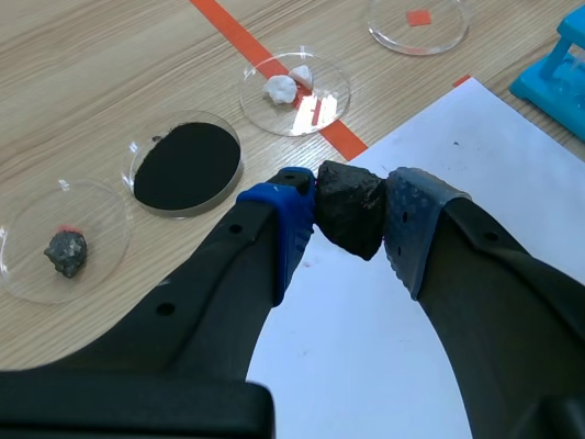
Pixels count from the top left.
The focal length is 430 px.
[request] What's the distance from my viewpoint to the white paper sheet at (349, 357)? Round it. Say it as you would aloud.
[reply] twenty-five centimetres
